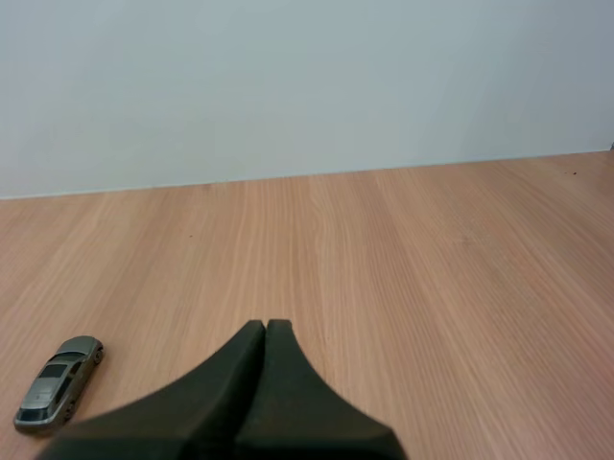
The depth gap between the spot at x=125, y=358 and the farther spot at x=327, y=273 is 62 mm.
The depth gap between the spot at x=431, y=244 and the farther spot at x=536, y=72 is 79 mm.
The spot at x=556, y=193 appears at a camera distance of 413 mm.
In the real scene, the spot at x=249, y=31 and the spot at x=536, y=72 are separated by 332 mm, point to point.
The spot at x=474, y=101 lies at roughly 446 mm from the camera.
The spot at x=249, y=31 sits 389 mm from the camera.
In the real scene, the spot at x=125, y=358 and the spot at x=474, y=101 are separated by 453 mm, point to point.
